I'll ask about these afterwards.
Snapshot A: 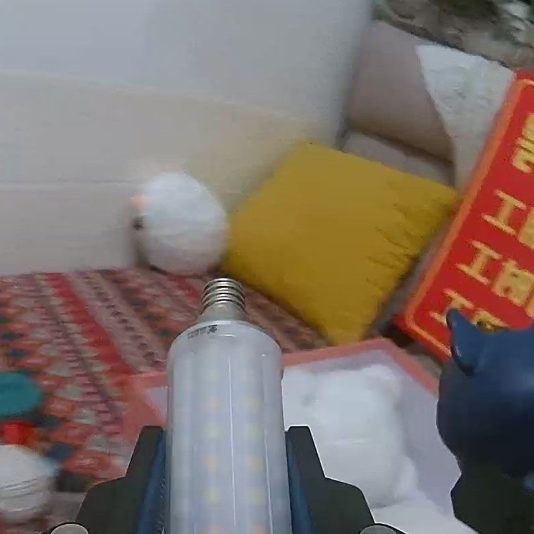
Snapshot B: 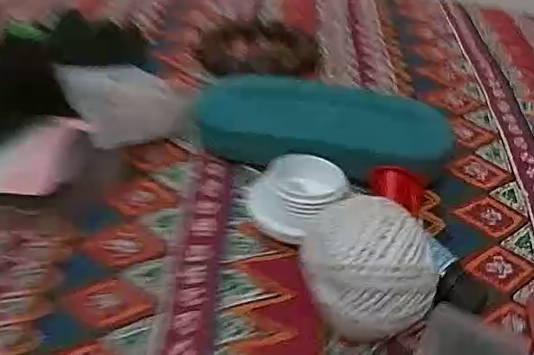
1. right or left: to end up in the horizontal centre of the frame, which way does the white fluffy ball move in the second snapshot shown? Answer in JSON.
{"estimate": "left"}
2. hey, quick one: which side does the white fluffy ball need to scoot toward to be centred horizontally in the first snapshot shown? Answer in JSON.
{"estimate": "right"}
